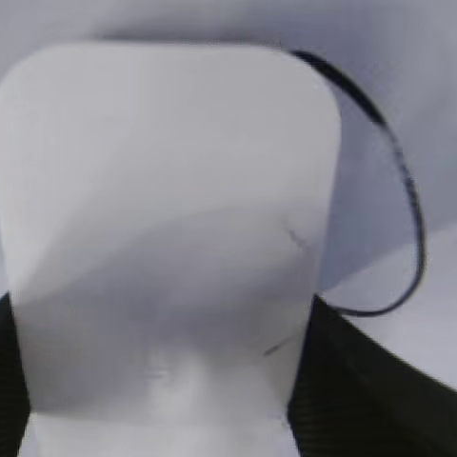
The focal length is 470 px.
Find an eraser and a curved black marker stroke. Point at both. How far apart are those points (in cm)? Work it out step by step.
Eraser: at (159, 190), depth: about 8.5 cm
Curved black marker stroke: at (418, 224), depth: about 11.8 cm
Difference in the image plane: about 6.5 cm
Depth difference = 11.8 - 8.5 = 3.3 cm
Total distance = sqrt(difference in the image plane^2 + depth difference^2) = sqrt(6.5^2 + 3.3^2) = 7.3 cm
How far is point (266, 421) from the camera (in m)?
0.104
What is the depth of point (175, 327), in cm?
9.5
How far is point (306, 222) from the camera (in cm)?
8.6
